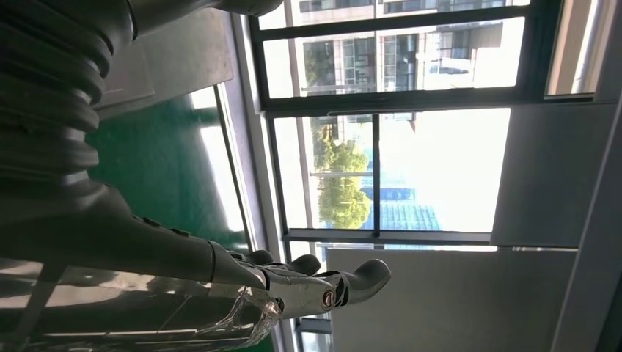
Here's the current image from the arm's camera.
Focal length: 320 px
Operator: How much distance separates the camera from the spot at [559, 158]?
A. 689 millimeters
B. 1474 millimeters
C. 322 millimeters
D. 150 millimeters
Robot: B.
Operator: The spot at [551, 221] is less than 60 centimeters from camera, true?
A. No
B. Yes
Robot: A.
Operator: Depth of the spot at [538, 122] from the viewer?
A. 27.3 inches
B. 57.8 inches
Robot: B.
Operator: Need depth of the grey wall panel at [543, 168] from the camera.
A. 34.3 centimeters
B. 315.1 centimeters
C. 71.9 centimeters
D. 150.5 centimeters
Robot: D.
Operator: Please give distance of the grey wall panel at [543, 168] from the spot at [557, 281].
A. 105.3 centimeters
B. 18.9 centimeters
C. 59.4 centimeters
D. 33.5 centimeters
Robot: C.
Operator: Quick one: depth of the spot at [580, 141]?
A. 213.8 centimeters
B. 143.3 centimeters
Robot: B.
